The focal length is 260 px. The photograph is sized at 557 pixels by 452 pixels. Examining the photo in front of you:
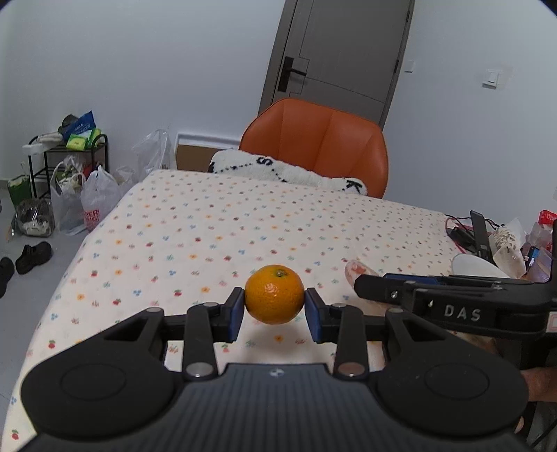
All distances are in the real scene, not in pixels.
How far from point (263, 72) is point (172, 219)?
144.0 cm

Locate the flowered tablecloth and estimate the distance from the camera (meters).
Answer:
(216, 226), 0.318 meters

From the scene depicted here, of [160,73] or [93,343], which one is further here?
[160,73]

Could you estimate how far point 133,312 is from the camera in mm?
182

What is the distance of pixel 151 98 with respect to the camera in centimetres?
132.9

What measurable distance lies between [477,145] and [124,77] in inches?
78.85

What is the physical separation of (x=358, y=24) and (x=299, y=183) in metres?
1.393

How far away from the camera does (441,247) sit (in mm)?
418

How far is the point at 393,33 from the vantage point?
1.259 metres

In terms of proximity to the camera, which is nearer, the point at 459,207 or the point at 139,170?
the point at 459,207

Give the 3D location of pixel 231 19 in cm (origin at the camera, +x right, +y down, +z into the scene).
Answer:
(-27.3, -127.8, 114.4)

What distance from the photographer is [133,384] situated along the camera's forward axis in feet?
0.157

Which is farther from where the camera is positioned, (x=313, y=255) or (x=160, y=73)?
(x=160, y=73)

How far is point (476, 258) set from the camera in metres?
0.324

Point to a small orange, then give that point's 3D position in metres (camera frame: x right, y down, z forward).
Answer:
(275, 293), at (-0.001, 0.033, 0.139)

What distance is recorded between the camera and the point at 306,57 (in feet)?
4.381

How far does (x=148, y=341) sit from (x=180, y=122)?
1673mm

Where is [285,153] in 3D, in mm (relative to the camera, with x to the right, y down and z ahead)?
(30, -258, 819)

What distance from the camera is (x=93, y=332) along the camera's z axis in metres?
0.152
